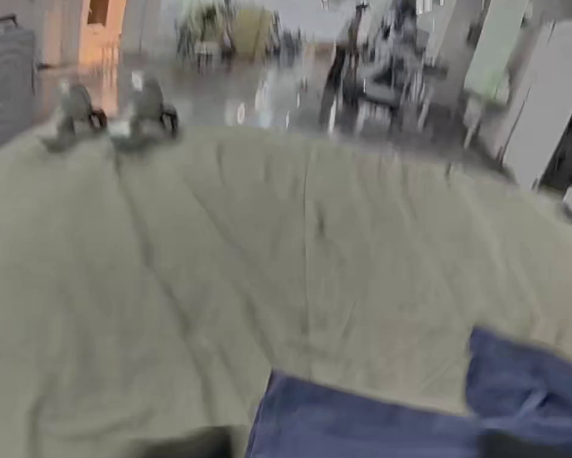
How far is point (415, 61) from me, looking through this camera?
A) 232.8 centimeters
B) 583.2 centimeters
C) 368.5 centimeters
D) 147.1 centimeters
=> C)
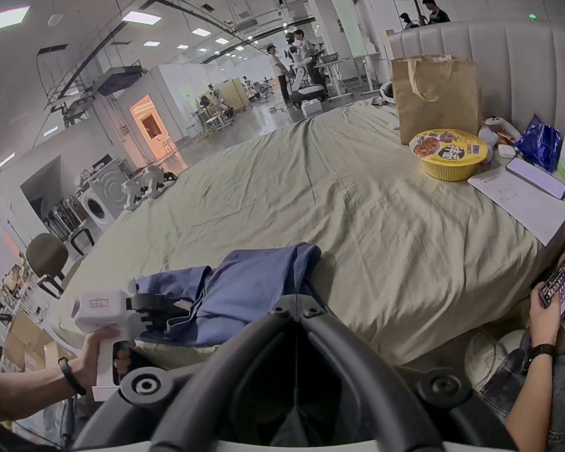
How far is point (435, 242) from me, looking through this camera?
A) 43.9 centimeters
B) 28.3 centimeters
=> B)
